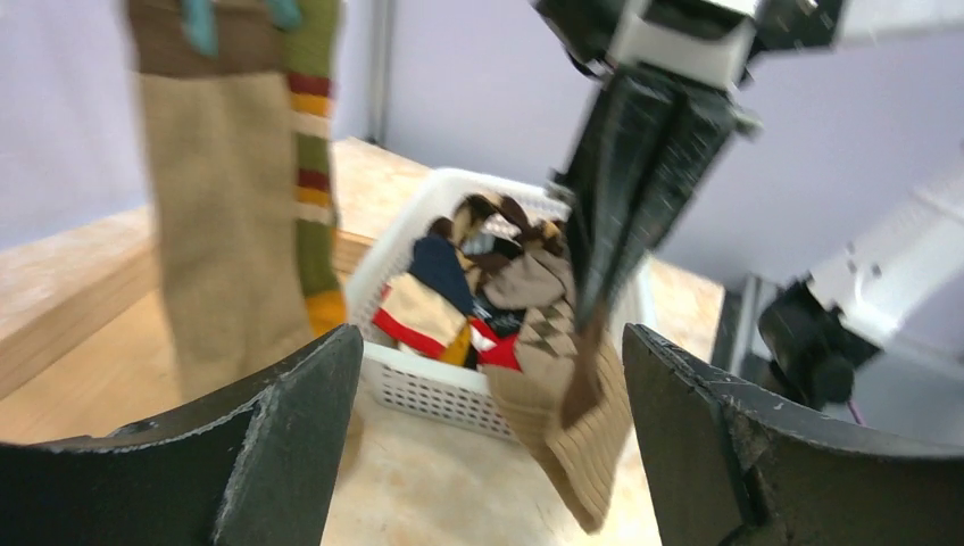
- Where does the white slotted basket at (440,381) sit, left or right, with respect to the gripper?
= left
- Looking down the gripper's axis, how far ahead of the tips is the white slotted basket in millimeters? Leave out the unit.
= 80
